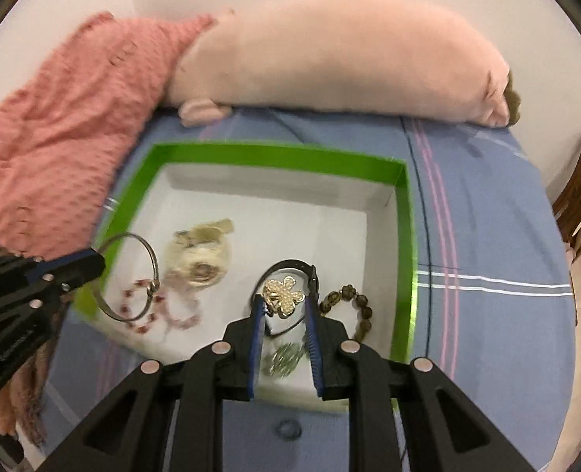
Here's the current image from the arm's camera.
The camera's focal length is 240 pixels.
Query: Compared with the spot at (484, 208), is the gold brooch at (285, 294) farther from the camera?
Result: No
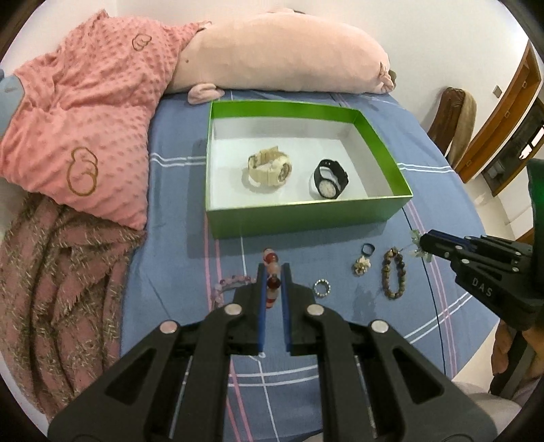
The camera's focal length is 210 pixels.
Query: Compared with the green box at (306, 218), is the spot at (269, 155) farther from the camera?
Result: Yes
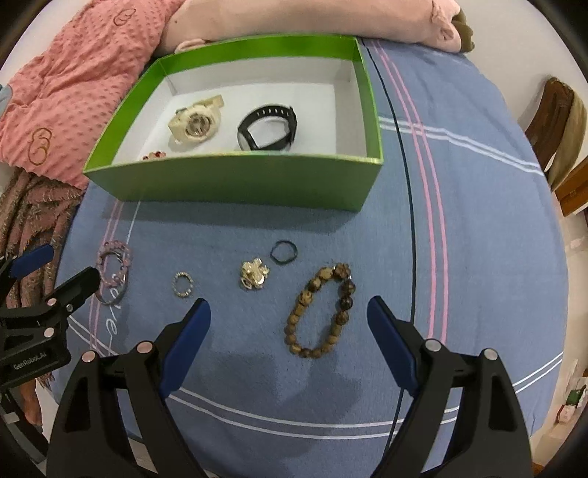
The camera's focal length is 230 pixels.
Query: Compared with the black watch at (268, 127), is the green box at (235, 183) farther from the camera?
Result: No
